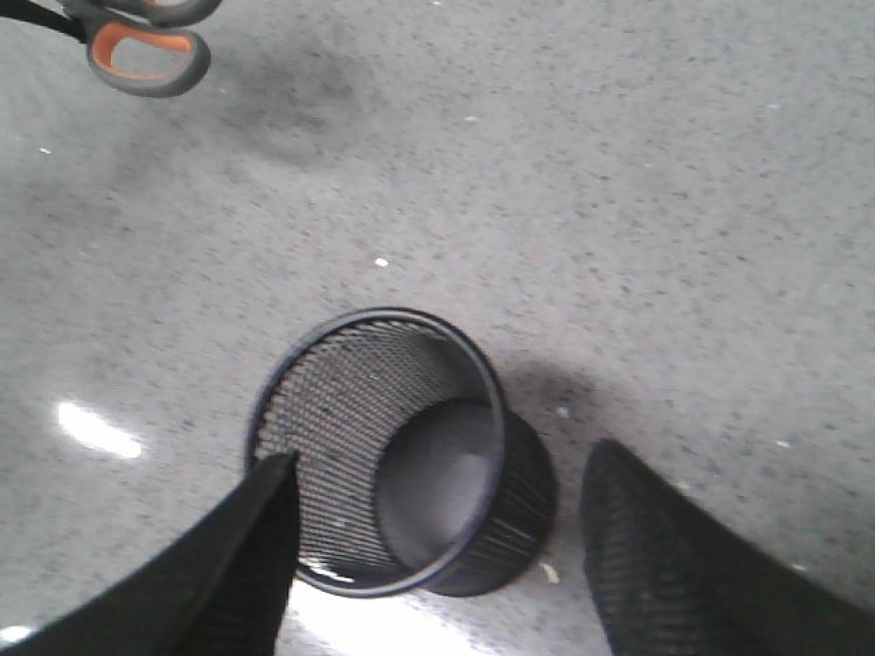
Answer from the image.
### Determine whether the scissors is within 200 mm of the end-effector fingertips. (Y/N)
N

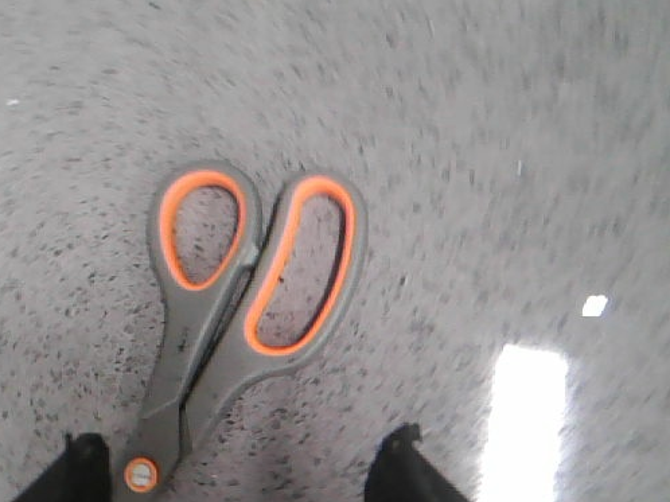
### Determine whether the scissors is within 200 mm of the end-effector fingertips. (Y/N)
Y

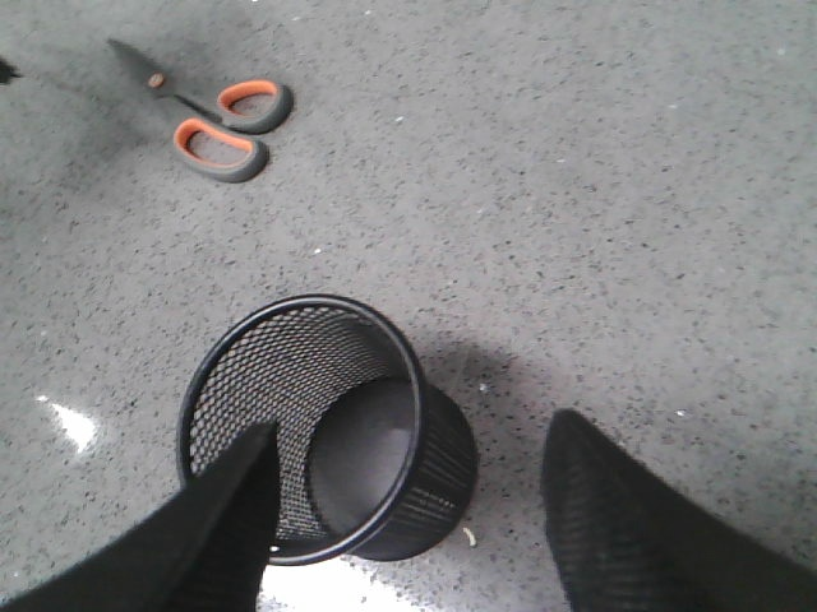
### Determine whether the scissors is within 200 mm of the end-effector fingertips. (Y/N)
N

